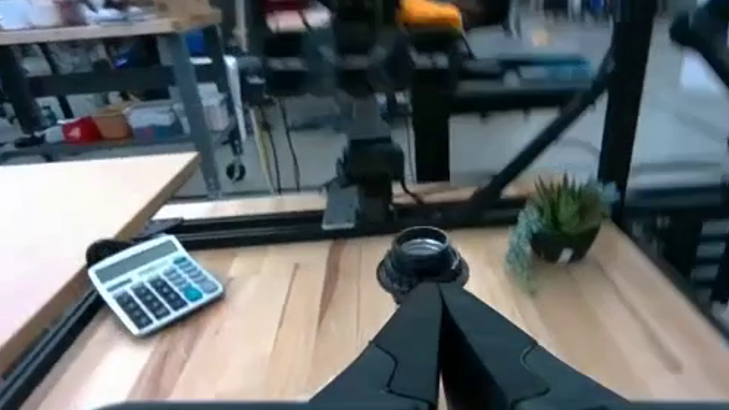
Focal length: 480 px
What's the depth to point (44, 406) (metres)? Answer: 0.492 m
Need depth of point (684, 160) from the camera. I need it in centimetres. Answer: 85.3 cm
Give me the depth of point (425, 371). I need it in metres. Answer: 0.064 m
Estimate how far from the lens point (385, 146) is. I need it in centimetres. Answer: 68.9 cm
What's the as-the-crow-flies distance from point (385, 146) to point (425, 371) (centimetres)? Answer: 63.5 cm
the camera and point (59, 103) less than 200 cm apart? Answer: no
